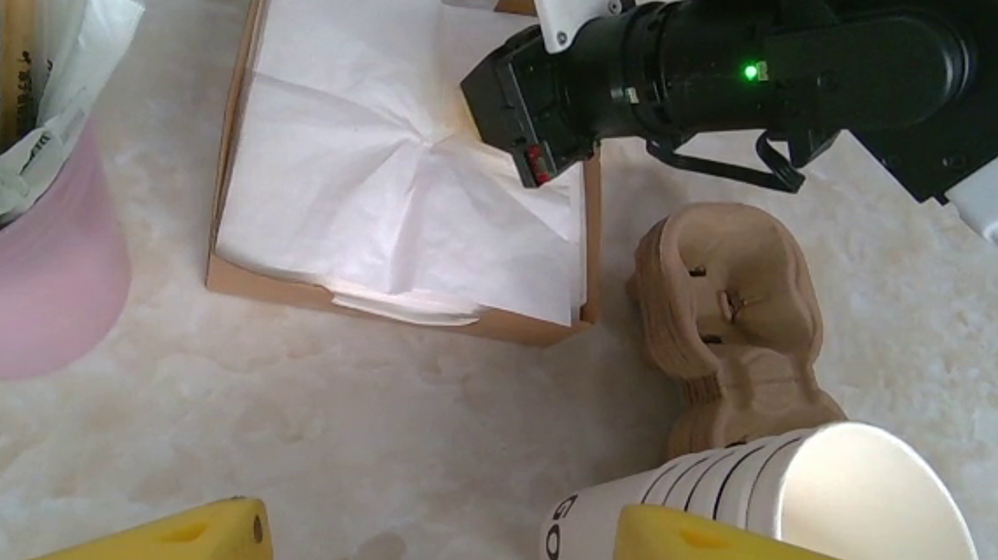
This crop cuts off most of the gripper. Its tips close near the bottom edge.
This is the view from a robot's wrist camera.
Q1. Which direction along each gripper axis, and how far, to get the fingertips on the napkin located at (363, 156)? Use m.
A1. left by 0.04, then down by 0.03, then forward by 0.30

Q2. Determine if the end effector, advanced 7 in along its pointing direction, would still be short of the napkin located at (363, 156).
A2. yes

